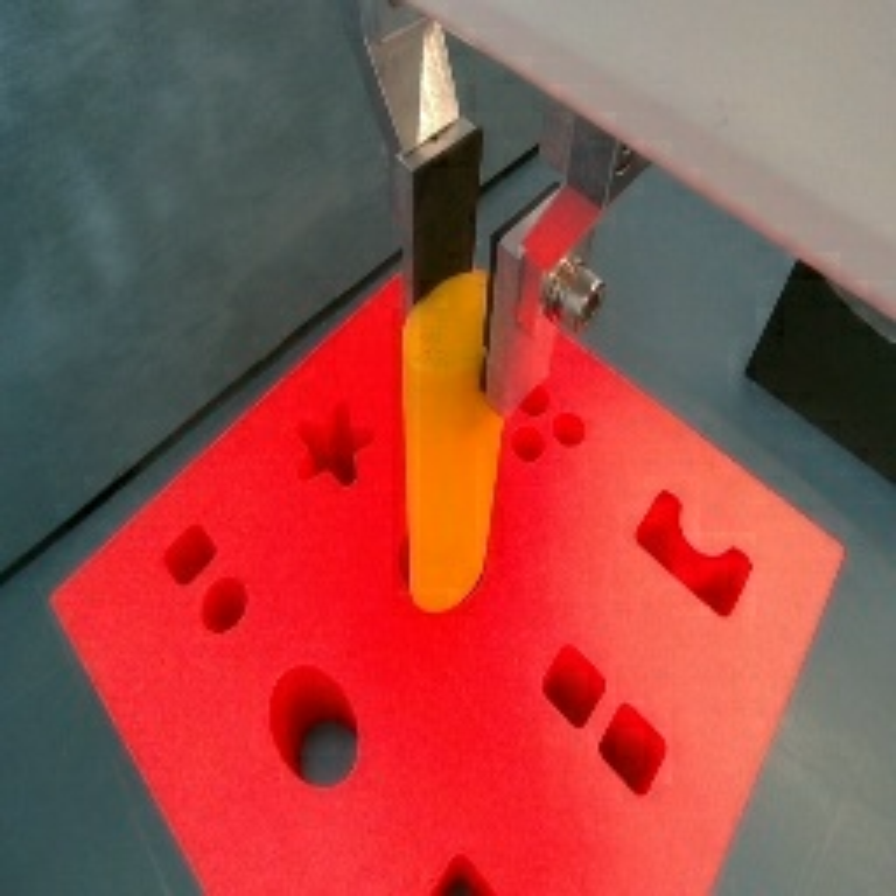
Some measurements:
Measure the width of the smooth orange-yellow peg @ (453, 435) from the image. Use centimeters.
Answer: Somewhere near 2.7 cm.
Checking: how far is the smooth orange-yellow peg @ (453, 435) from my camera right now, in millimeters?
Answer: The depth is 155 mm.
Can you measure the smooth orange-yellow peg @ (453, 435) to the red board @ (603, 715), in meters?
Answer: About 0.099 m, straight-line.
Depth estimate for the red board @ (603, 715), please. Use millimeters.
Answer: Its depth is about 193 mm.
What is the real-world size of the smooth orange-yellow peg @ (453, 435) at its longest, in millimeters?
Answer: 101 mm or so.
